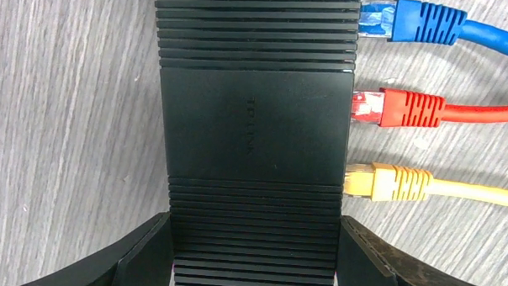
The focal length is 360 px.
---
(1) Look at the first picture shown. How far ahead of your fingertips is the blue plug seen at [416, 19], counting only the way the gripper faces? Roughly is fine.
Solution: roughly 31 millimetres
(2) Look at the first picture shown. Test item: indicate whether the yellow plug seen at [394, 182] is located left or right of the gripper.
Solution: right
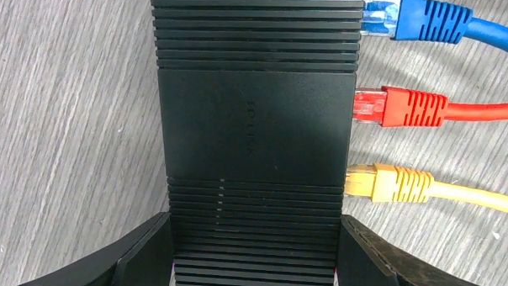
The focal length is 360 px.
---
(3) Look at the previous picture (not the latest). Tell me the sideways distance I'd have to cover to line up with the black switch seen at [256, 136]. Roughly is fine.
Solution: right: 2 millimetres
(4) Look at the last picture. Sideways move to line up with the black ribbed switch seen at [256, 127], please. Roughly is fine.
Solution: right: 2 millimetres
